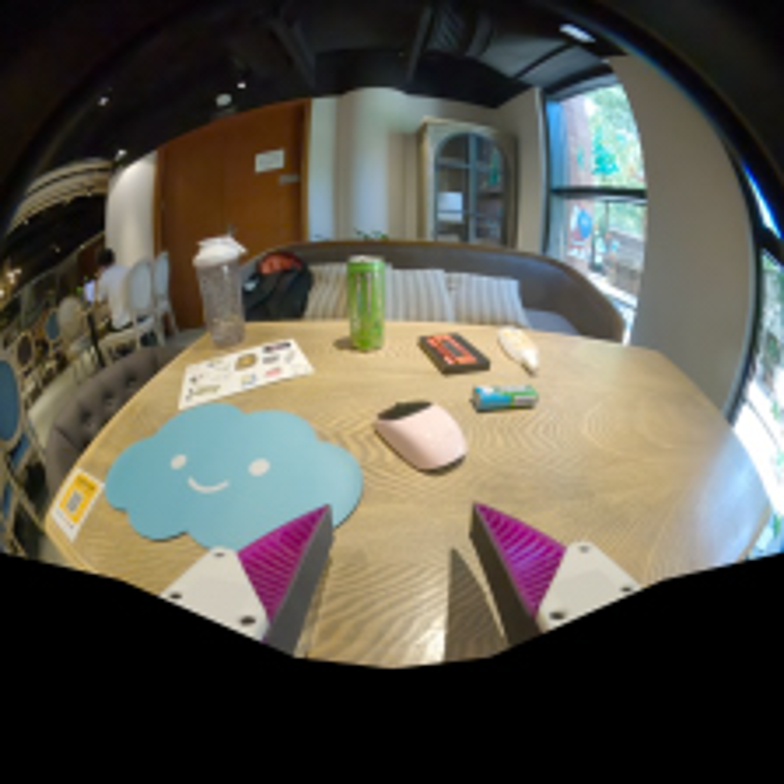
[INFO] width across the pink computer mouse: 76 millimeters.
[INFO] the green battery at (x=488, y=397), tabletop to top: 23 millimeters.
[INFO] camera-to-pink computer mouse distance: 285 millimeters.
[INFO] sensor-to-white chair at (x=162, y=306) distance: 2345 millimeters.
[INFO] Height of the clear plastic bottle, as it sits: 199 millimeters.
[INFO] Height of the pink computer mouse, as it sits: 31 millimeters.
